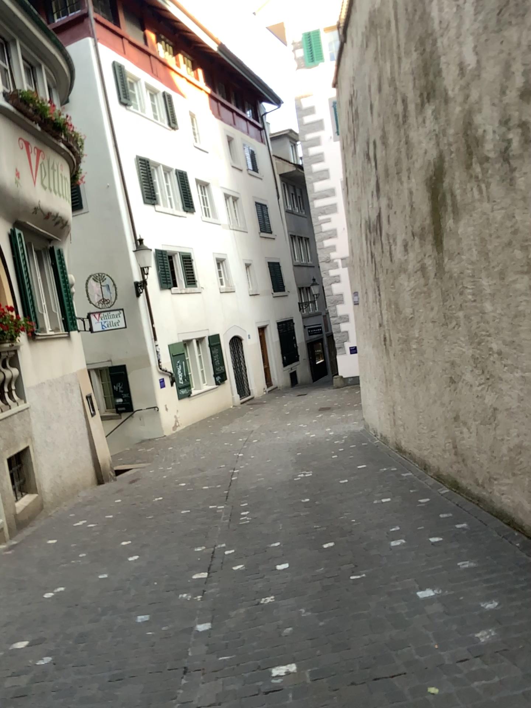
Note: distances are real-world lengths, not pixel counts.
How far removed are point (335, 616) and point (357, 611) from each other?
0.13 m

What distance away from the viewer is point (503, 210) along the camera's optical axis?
11.7ft

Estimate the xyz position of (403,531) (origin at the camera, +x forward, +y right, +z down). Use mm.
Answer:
(4535, 1080, 1429)

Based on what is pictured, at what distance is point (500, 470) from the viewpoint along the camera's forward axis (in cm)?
423

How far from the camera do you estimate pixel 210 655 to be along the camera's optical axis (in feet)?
9.92

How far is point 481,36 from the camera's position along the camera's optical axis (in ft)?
11.9

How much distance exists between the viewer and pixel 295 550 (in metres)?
4.57

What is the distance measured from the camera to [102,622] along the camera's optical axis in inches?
147

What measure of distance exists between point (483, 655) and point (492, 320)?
2.26 m

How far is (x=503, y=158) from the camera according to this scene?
3.48m

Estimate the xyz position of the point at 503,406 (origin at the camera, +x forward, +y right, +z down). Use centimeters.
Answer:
(409, 167, 42)

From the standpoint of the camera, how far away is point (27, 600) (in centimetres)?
435

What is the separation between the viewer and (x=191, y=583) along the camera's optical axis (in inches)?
167

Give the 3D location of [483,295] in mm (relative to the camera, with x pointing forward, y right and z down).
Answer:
(4133, 1549, -355)

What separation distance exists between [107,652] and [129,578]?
1.33 meters
